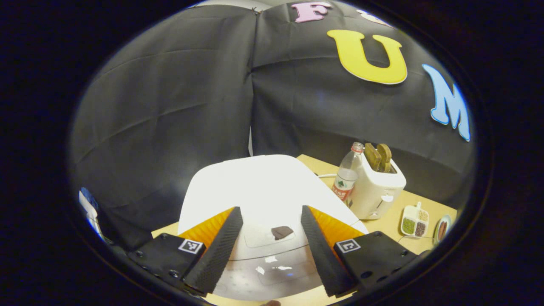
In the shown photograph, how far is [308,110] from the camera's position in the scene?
0.476 meters

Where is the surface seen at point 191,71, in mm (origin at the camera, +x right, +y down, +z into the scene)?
(-312, -371, 357)

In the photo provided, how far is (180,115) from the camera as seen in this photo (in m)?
0.411

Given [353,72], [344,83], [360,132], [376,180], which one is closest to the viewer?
[376,180]

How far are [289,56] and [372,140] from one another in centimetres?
48.2

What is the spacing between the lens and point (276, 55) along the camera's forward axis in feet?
1.403

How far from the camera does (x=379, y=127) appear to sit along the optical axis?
0.334 m

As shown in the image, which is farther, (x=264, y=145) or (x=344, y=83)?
(x=264, y=145)

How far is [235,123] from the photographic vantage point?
569mm

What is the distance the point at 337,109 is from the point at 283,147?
12.57 inches

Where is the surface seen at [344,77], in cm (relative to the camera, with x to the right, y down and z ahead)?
(24.3, -29.4, 33.4)

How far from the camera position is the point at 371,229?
262mm

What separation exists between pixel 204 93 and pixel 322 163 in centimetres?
58.1

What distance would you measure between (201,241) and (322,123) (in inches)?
20.06

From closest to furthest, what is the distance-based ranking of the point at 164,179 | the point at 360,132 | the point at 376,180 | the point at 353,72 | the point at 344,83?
1. the point at 376,180
2. the point at 353,72
3. the point at 344,83
4. the point at 360,132
5. the point at 164,179

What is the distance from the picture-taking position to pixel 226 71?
0.445 m

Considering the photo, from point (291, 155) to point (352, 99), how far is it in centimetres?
38.8

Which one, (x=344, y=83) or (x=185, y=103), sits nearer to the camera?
(x=344, y=83)

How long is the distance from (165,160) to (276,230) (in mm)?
529

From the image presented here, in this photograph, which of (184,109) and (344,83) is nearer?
(344,83)

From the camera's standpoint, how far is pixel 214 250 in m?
0.063

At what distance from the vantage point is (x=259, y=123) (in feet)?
2.154

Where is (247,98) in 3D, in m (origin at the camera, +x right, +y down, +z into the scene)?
(-0.106, -0.290, 0.557)
